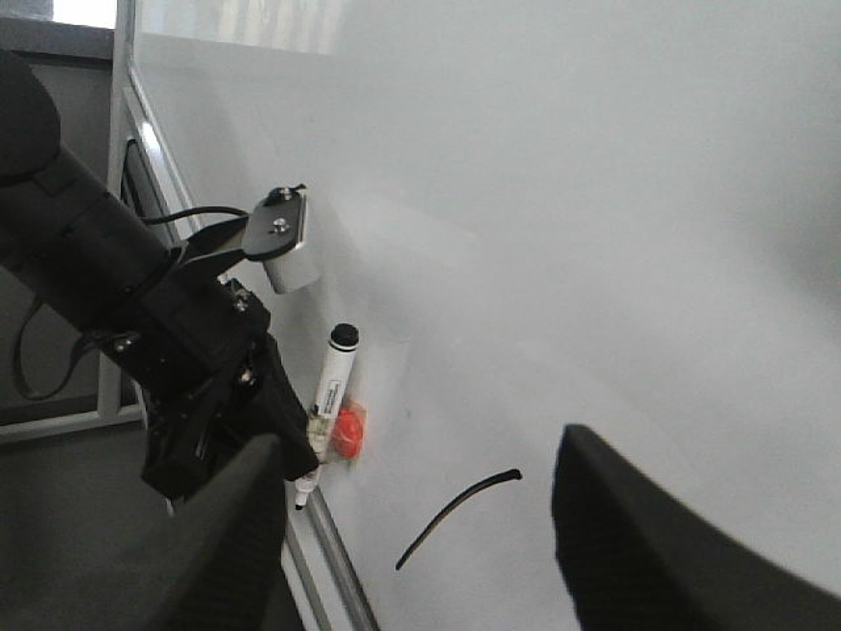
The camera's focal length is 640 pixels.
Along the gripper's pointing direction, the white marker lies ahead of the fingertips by 0.205 m.
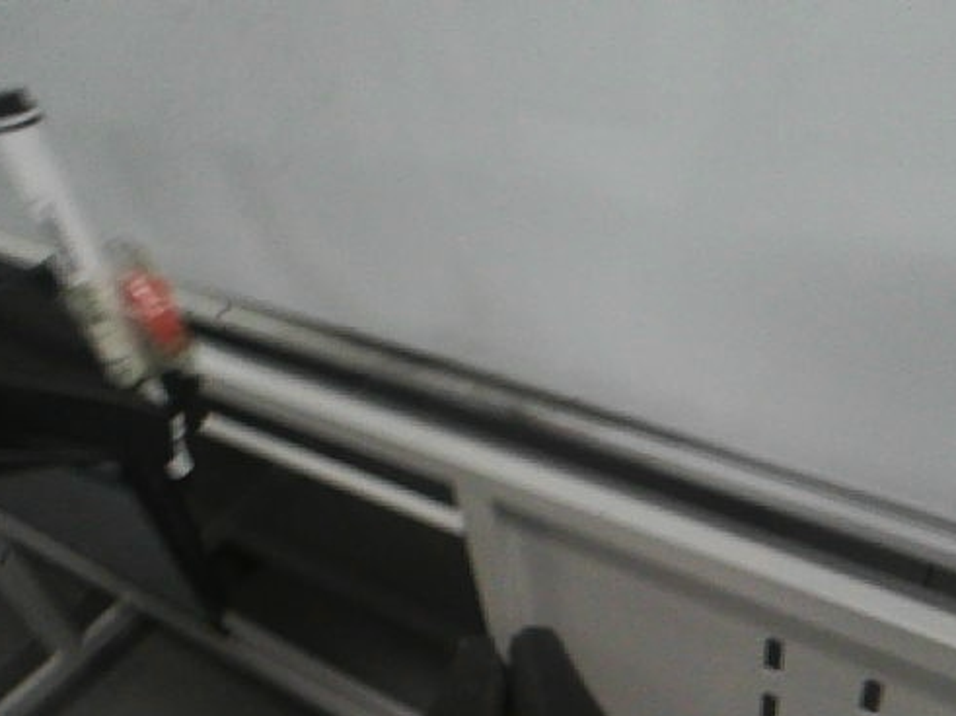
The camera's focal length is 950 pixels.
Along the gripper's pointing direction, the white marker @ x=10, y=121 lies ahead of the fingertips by 0.168 m.
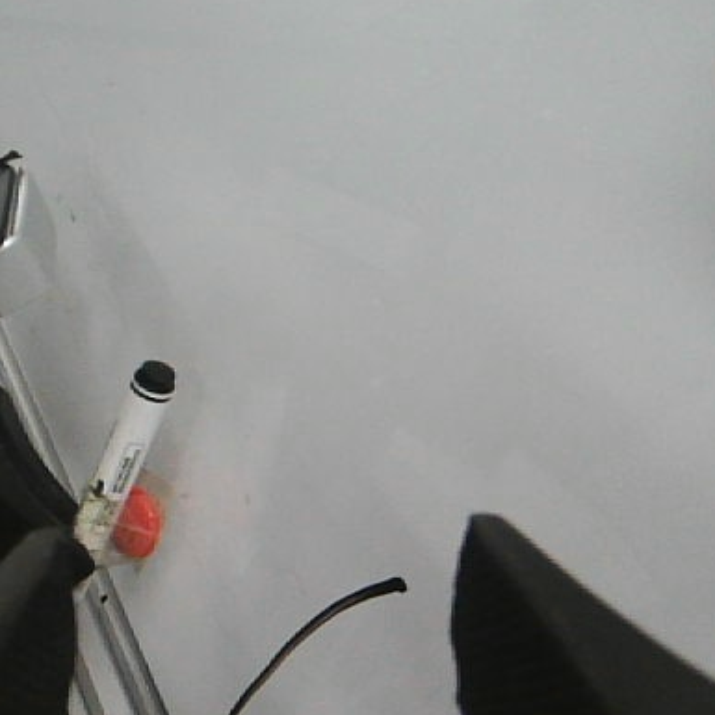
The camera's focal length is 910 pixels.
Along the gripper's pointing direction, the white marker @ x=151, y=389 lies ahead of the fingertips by 0.199 m.
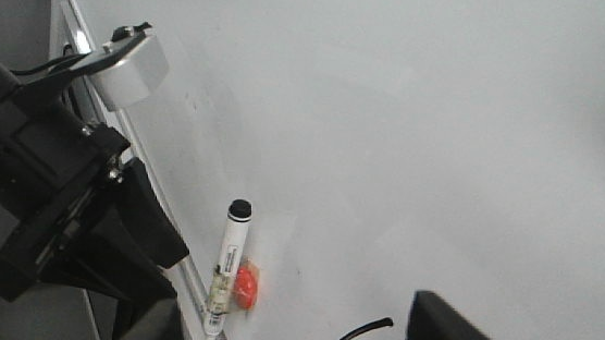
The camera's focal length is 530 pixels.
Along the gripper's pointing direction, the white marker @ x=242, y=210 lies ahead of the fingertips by 0.205 m.
